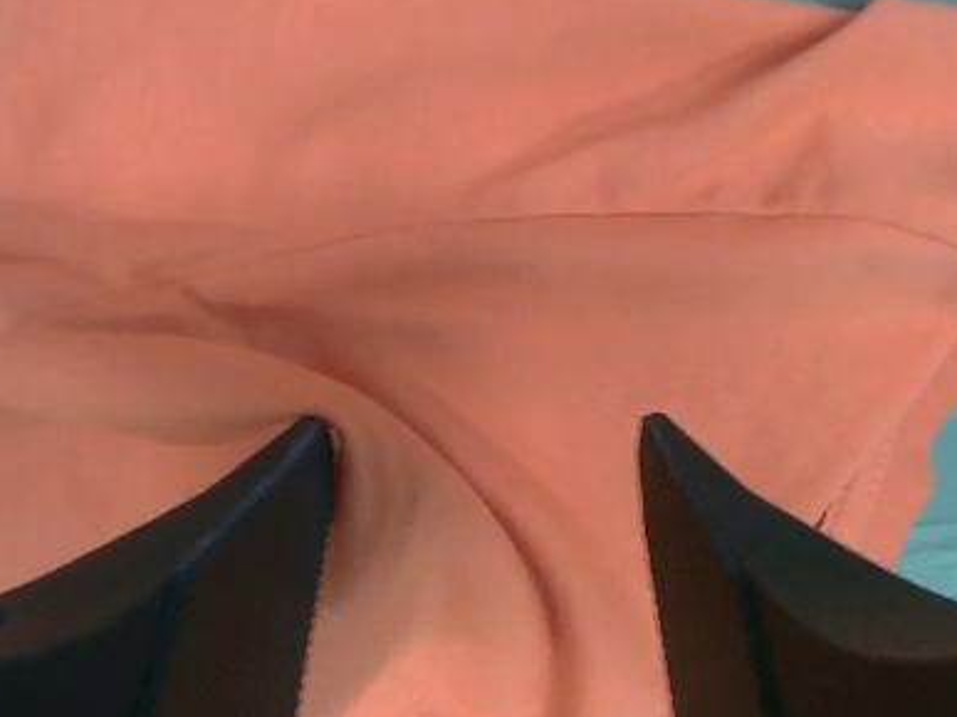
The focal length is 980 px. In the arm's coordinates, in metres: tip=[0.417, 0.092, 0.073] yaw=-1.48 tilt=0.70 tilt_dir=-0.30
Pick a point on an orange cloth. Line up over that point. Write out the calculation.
Orange cloth: pixel (124, 161)
Where the gripper would land: (419, 359)
Offset right in the image ≈ -0.051 m
Offset up in the image ≈ 0.041 m
Image right, in the arm's axes = (cos(yaw), sin(yaw)) = (cos(-1.48), sin(-1.48)) = (0.091, -0.996)
Image up, in the arm's axes = (-sin(yaw), cos(yaw)) = (0.996, 0.091)
Move = offset right · image right + offset up · image up = -0.051 · (0.091, -0.996) + 0.041 · (0.996, 0.091) = (0.036, 0.055) m
Target = tip + move = (0.417, 0.092) + (0.036, 0.055) = (0.453, 0.147) m
Distance to move = √(0.036² + 0.055²) = 0.066 m
Lined up before moving (within 0.02 m)? 0.066 ≥ 0.02, so no
